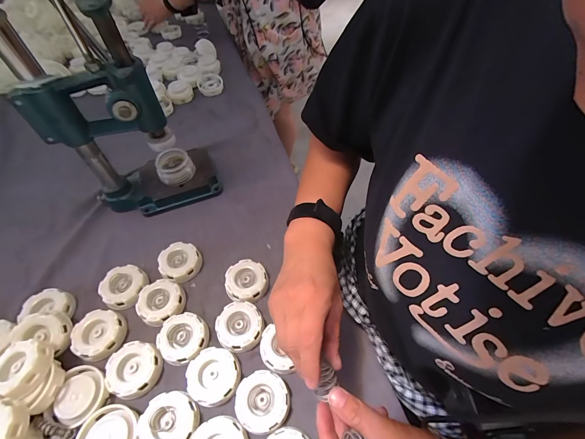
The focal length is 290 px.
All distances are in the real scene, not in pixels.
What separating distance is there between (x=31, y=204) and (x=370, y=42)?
2.057 ft

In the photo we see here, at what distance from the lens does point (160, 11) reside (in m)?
0.95

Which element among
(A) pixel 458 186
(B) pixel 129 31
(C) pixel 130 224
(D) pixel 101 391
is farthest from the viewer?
(B) pixel 129 31

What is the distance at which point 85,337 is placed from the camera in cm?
38.3

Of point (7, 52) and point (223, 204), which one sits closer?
point (7, 52)

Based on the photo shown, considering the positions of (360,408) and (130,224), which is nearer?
(360,408)

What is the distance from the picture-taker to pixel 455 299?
20.5cm

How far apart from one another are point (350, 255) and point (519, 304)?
0.25 m

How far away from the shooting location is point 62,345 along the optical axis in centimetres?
37.4

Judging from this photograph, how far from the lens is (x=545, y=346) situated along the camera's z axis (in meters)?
0.17

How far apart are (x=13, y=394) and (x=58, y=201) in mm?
341

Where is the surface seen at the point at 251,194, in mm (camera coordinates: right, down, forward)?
(-78, -47, 549)

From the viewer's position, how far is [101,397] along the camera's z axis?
0.34 m

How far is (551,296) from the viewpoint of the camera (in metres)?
0.17

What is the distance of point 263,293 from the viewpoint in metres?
0.42

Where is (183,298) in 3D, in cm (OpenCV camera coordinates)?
(-15.5, 11.3, 41.5)

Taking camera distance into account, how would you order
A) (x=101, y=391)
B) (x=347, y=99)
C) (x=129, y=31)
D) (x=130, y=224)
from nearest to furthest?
1. (x=347, y=99)
2. (x=101, y=391)
3. (x=130, y=224)
4. (x=129, y=31)

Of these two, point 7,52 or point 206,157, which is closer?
point 7,52

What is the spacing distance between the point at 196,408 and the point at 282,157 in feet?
1.51

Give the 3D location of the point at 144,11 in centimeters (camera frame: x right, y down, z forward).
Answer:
(-47.7, -67.1, 93.6)

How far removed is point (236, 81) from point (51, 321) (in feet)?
2.25

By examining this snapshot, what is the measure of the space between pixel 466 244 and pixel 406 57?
5.67 inches

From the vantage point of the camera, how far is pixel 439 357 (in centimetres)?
22.4
